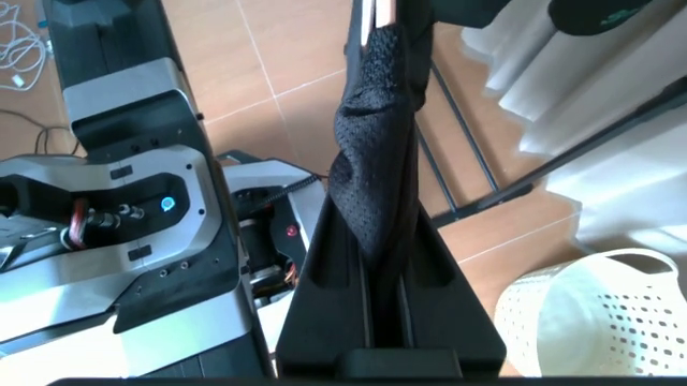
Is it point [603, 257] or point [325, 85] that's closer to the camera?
I'd say point [603, 257].
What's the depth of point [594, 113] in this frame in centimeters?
Roughly 91 cm.
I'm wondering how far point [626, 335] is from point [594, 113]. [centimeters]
Roughly 65 cm.
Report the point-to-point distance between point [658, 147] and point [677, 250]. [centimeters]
Straight line: 29 cm.
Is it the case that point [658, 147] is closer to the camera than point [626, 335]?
yes
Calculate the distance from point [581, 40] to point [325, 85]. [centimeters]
Somewhere around 79 cm.
